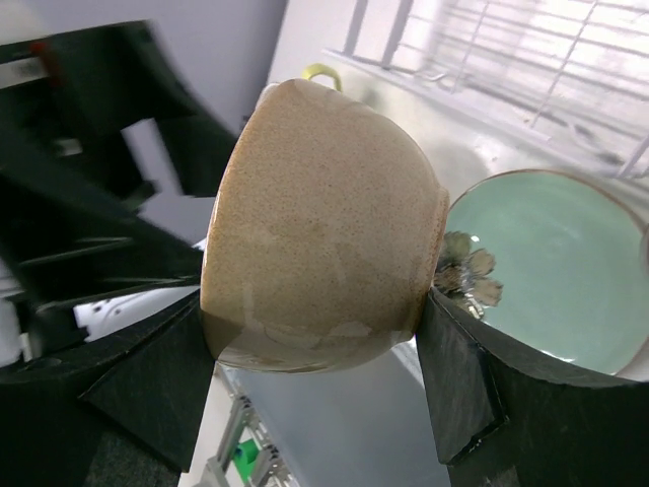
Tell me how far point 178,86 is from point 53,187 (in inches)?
3.96

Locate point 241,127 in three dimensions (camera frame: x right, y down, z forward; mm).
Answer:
(-169, -212, 741)

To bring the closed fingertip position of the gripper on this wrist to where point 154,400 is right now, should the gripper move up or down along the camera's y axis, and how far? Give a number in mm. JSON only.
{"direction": "down", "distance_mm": 18}

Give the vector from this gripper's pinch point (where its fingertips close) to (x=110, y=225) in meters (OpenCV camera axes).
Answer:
(-0.084, -0.025, 0.010)

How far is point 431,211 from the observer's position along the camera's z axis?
0.13m

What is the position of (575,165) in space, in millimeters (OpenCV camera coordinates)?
(206, -64, 335)

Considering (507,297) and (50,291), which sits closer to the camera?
(50,291)

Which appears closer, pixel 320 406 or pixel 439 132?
pixel 439 132

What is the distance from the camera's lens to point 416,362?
49.2cm

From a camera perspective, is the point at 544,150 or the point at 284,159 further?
the point at 544,150

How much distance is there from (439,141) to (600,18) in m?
0.17

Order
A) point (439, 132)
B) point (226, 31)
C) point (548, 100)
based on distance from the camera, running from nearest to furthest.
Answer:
1. point (548, 100)
2. point (439, 132)
3. point (226, 31)

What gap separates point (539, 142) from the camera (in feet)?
1.16

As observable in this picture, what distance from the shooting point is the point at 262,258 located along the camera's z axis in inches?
4.32

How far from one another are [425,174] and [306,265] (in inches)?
2.05

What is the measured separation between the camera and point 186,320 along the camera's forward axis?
0.11m

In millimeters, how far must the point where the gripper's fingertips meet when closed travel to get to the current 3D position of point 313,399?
580

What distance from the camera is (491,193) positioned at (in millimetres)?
377

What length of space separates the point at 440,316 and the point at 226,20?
63.7 centimetres

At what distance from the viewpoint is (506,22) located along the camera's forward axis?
1.189 ft

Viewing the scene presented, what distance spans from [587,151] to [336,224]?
30.7 centimetres

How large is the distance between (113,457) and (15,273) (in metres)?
0.13

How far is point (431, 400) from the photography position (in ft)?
0.40

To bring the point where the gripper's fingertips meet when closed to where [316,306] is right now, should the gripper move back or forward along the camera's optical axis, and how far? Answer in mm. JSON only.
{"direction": "back", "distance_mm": 35}

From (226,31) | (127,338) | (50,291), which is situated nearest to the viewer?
(127,338)

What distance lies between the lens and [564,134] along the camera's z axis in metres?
0.34

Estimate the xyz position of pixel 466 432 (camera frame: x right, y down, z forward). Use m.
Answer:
(0.030, 0.043, 0.090)
